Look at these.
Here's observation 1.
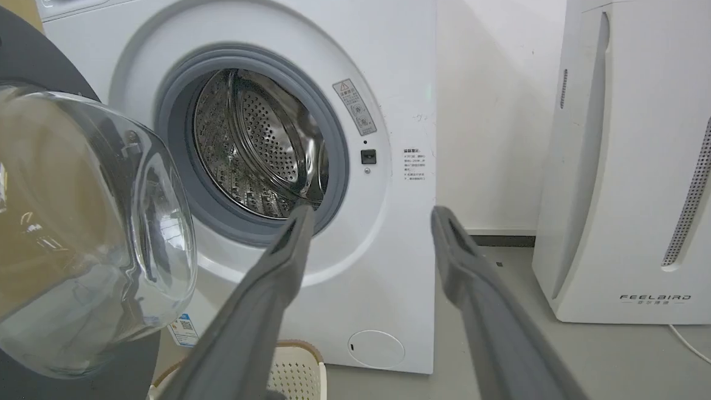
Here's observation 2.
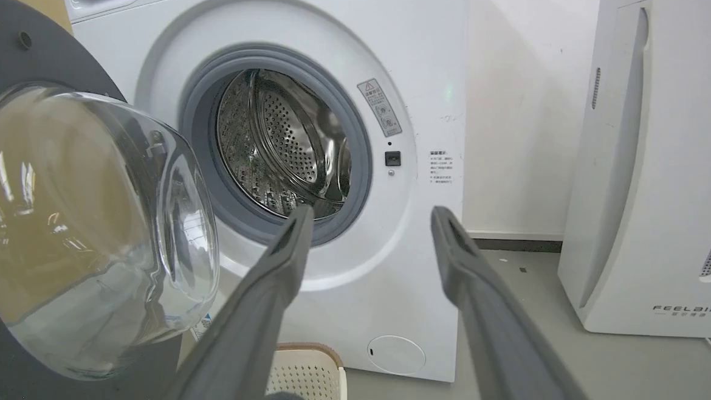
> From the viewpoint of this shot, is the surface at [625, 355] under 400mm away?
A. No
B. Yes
A
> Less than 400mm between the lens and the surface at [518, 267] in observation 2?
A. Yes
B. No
B
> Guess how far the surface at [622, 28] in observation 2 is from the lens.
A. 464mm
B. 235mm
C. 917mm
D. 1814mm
A
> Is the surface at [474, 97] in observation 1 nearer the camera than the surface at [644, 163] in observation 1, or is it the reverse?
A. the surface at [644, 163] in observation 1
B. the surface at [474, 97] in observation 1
A
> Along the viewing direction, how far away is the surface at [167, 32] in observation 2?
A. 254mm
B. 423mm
B
